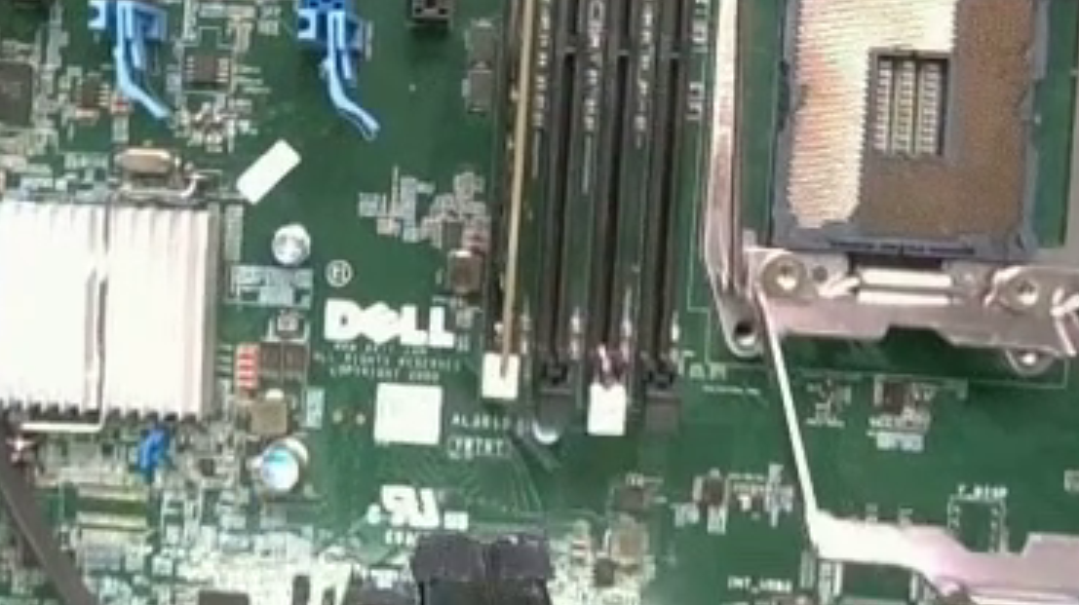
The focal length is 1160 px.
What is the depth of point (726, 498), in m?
0.232
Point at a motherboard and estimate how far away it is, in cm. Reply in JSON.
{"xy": [574, 68], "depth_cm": 22.8}
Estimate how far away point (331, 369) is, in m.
0.236
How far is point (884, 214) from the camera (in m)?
0.227
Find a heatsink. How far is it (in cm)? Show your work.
Location: (100, 287)
Opposite edges: (97, 411), (107, 206)
Size in pixels = sqrt((107 - 97)**2 + (411 - 206)**2) = 205 px
Physical size ~ 4.1 cm
Distance = focal length * physical size / size in pixels = 1160 * 4.1 / 205 = 23.2 cm
